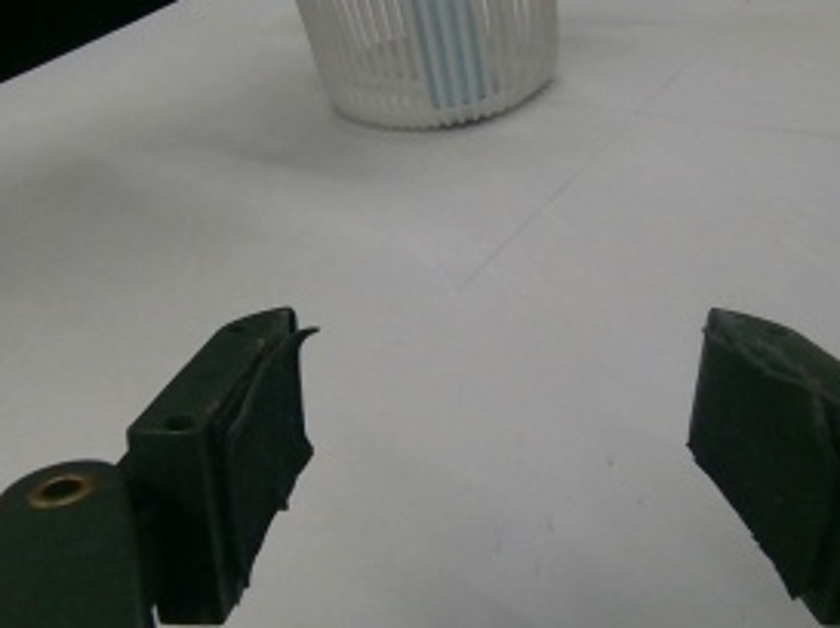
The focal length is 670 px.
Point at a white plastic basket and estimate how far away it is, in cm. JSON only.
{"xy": [429, 38], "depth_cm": 28.3}
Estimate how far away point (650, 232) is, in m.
0.23
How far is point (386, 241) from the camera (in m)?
0.26
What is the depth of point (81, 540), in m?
0.06
